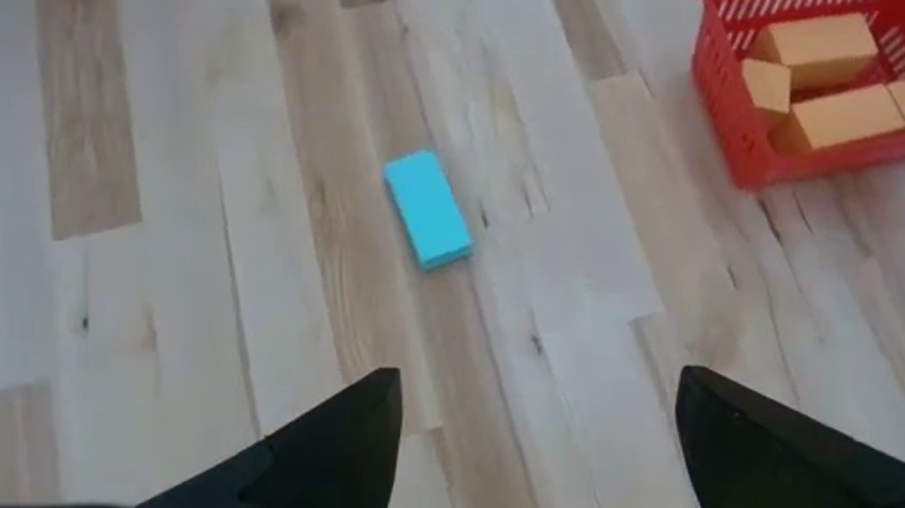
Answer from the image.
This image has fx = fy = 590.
What gripper opening do I need for the blue bar near (x=428, y=209) in cm?
Close to 2.9 cm.
how far away is the blue bar near (x=428, y=209) from the camera in this shot
Give it in cm.
31.1 cm or so.
longest dimension the blue bar near (x=428, y=209)
Give it in cm.
It measures roughly 6.3 cm.
